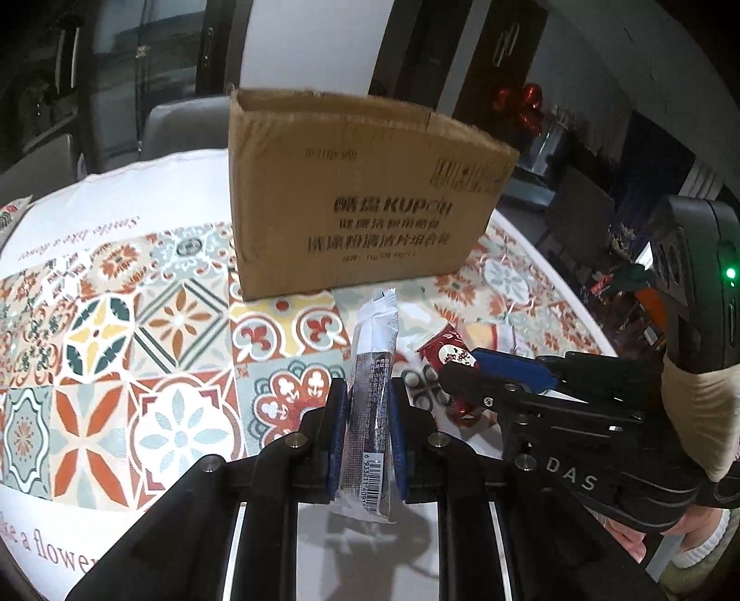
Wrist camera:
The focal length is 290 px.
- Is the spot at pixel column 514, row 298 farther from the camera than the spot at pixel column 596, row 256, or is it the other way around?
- the spot at pixel column 596, row 256
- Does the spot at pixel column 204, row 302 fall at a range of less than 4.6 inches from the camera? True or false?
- false
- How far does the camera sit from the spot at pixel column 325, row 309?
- approx. 9 inches
